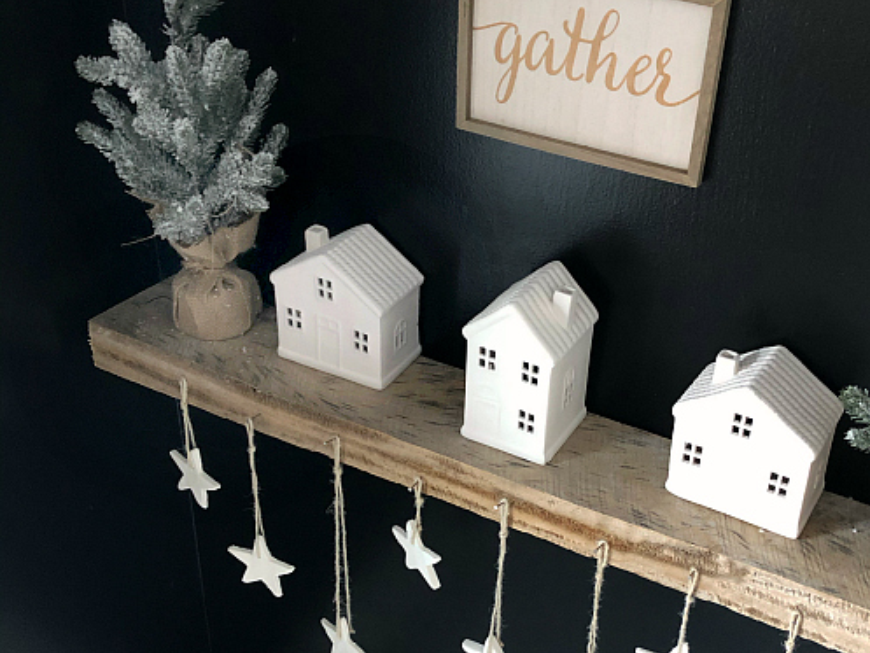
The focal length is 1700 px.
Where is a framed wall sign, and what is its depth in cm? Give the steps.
Location: (587, 63)
Edges: (461, 18), (713, 102)
Size in the image = sqrt((713 - 461)^2 + (102 - 18)^2) = 266 px
Physical size ≈ 19.2 cm
Depth = focal length * physical size / size in the image = 1700 * 19.2 / 266 = 122.7 cm
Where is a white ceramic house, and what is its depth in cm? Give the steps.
Location: (529, 365)
Edges: (510, 452), (554, 263)
Size in the image = sqrt((554 - 510)^2 + (452 - 263)^2) = 194 px
Physical size ≈ 14.7 cm
Depth = focal length * physical size / size in the image = 1700 * 14.7 / 194 = 128.8 cm
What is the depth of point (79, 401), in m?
1.522
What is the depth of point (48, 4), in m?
1.338
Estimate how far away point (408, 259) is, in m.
1.402
